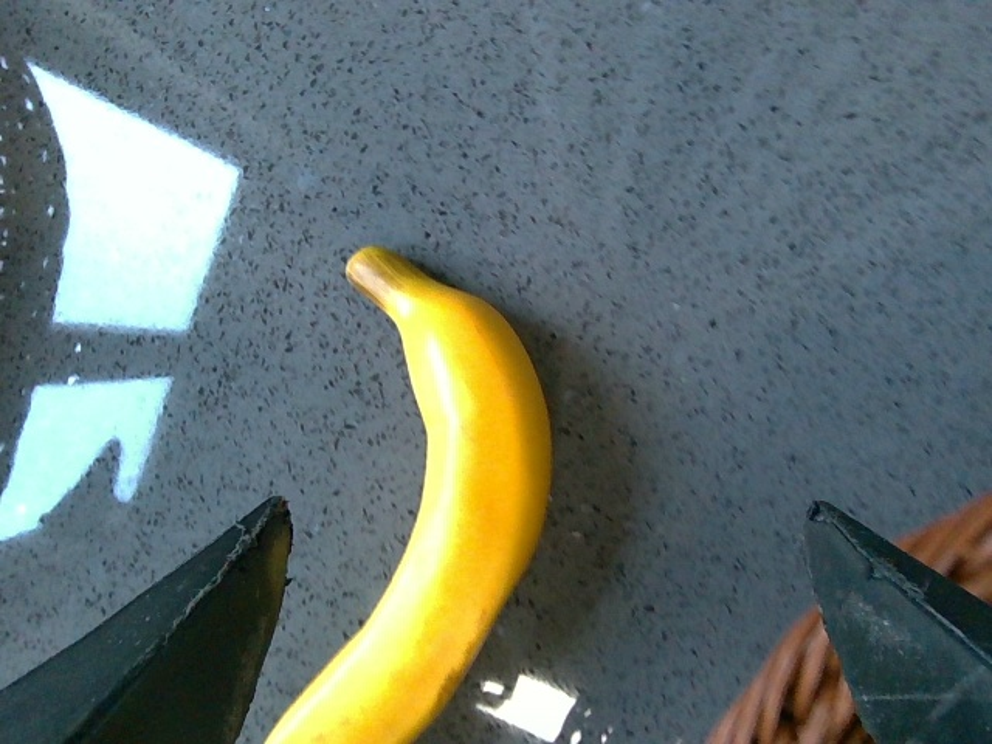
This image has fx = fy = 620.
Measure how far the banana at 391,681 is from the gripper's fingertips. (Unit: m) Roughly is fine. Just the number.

0.10

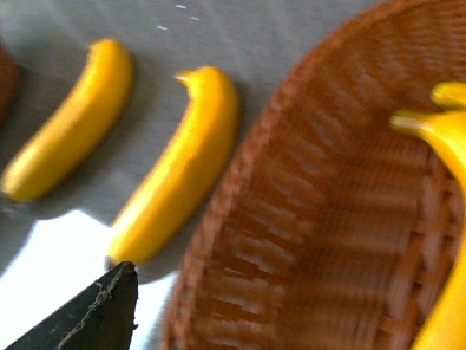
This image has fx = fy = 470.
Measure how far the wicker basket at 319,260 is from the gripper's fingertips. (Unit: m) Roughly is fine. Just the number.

0.19

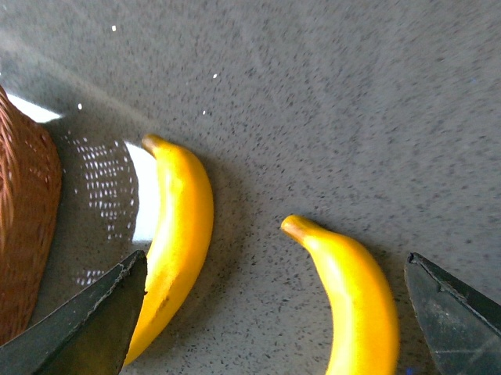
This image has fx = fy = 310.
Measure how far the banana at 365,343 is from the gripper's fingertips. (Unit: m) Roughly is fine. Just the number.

0.11

